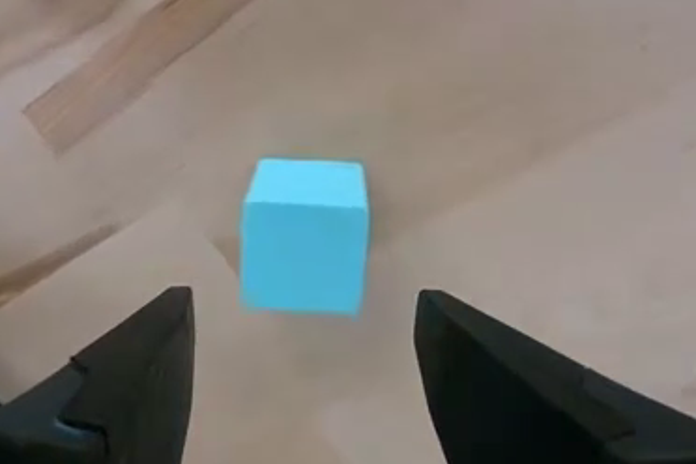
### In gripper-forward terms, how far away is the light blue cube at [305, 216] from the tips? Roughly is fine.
4cm.

